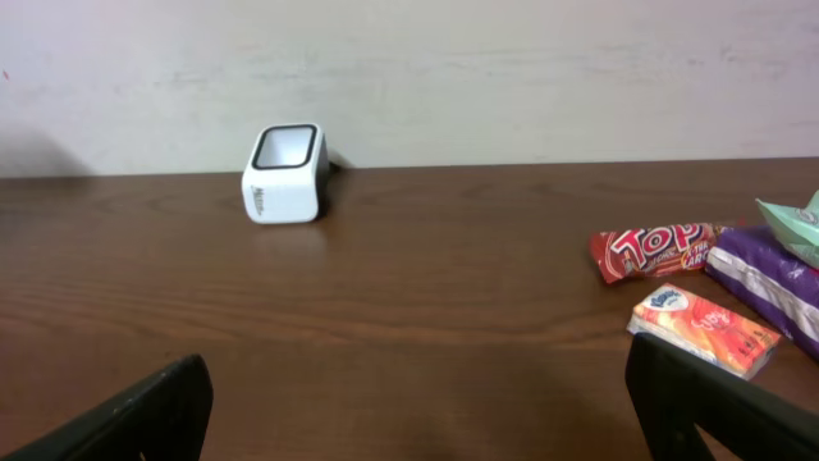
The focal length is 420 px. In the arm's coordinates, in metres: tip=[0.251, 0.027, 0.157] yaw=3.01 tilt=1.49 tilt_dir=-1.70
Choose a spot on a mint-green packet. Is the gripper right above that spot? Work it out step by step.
Mint-green packet: at (791, 222)
Going straight down, the gripper lands: below the picture
Gap right in the picture ≈ 0.255 m
Gap up in the picture ≈ 0.181 m
Picture right, in the arm's axes = (cos(yaw), sin(yaw)) = (cos(3.01), sin(3.01)) = (-0.991, 0.131)
Picture up, in the arm's axes = (-sin(yaw), cos(yaw)) = (-0.131, -0.991)
Move = gap right · picture right + gap up · picture up = 0.255 · (-0.991, 0.131) + 0.181 · (-0.131, -0.991) = (-0.276, -0.146) m
Goal = tip + move = (0.251, 0.027) + (-0.276, -0.146) = (-0.025, -0.119) m
Distance to move = √((-0.276)² + (-0.146)²) = 0.312 m
Lined up (within 0.02 m)? 0.312 ≥ 0.02, so no
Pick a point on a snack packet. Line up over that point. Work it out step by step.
Snack packet: at (655, 251)
Going straight down, the gripper lands: below the picture
Gap right in the picture ≈ 0.202 m
Gap up in the picture ≈ 0.230 m
Picture right, in the arm's axes = (cos(yaw), sin(yaw)) = (cos(3.01), sin(3.01)) = (-0.991, 0.131)
Picture up, in the arm's axes = (-sin(yaw), cos(yaw)) = (-0.131, -0.991)
Move = gap right · picture right + gap up · picture up = 0.202 · (-0.991, 0.131) + 0.230 · (-0.131, -0.991) = (-0.230, -0.201) m
Goal = tip + move = (0.251, 0.027) + (-0.230, -0.201) = (0.021, -0.174) m
Distance to move = √((-0.230)² + (-0.201)²) = 0.305 m
Lined up before moving (within 0.02 m)? 0.305 ≥ 0.02, so no
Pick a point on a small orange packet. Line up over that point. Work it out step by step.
Small orange packet: at (678, 315)
Going straight down, the gripper lands: below the picture
Gap right in the picture ≈ 0.180 m
Gap up in the picture ≈ 0.156 m
Picture right, in the arm's axes = (cos(yaw), sin(yaw)) = (cos(3.01), sin(3.01)) = (-0.991, 0.131)
Picture up, in the arm's axes = (-sin(yaw), cos(yaw)) = (-0.131, -0.991)
Move = gap right · picture right + gap up · picture up = 0.180 · (-0.991, 0.131) + 0.156 · (-0.131, -0.991) = (-0.199, -0.131) m
Goal = tip + move = (0.251, 0.027) + (-0.199, -0.131) = (0.052, -0.104) m
Distance to move = √((-0.199)² + (-0.131)²) = 0.238 m
Lined up before moving (within 0.02 m)? 0.238 ≥ 0.02, so no
